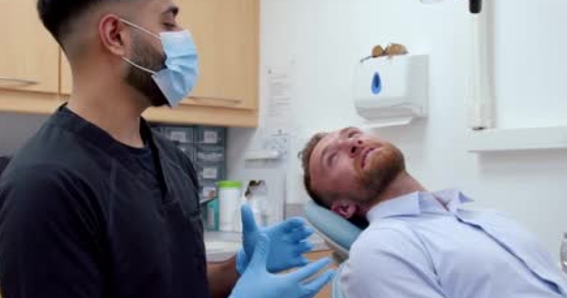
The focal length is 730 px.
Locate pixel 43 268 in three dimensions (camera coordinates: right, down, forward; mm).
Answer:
(-344, 172, 1040)

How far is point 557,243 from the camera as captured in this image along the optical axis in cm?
201

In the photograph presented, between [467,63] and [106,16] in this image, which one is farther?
[467,63]

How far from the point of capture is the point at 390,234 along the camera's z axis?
138 centimetres

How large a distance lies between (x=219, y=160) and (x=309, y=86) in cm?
57

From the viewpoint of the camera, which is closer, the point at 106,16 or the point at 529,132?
the point at 106,16

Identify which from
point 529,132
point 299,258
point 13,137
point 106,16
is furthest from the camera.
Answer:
point 13,137

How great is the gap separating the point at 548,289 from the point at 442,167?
0.97 meters

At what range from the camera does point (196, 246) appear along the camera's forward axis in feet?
4.39

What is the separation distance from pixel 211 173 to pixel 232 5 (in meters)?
0.71

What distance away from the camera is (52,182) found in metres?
1.09

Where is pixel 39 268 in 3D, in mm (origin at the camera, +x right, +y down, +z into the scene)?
(-350, 172, 1039)

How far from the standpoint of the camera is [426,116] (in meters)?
2.41

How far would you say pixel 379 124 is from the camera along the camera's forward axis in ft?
8.30

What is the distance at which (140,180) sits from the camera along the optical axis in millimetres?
1257

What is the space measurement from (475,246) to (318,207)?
0.37 metres

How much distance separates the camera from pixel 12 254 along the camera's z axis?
1.04m

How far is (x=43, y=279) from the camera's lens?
104 centimetres

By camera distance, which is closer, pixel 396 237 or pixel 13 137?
pixel 396 237

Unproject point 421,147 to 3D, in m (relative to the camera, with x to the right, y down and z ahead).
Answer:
(0.46, 0.00, 2.42)

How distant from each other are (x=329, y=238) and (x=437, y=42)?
1077 mm

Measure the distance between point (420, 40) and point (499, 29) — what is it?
31 centimetres

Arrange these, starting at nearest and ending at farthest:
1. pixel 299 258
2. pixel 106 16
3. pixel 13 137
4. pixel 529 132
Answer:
1. pixel 106 16
2. pixel 299 258
3. pixel 529 132
4. pixel 13 137
